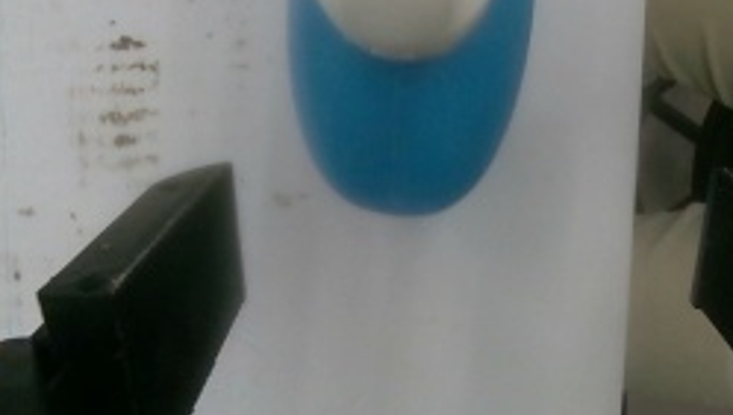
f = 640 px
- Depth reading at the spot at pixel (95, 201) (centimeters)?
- 31.1 centimeters.
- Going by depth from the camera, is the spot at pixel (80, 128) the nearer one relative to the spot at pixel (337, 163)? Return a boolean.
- False
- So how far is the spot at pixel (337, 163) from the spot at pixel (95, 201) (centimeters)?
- 20.7 centimeters.
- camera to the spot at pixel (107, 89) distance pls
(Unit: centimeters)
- 30.5 centimeters.
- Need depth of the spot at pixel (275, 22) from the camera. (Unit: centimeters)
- 29.3 centimeters.
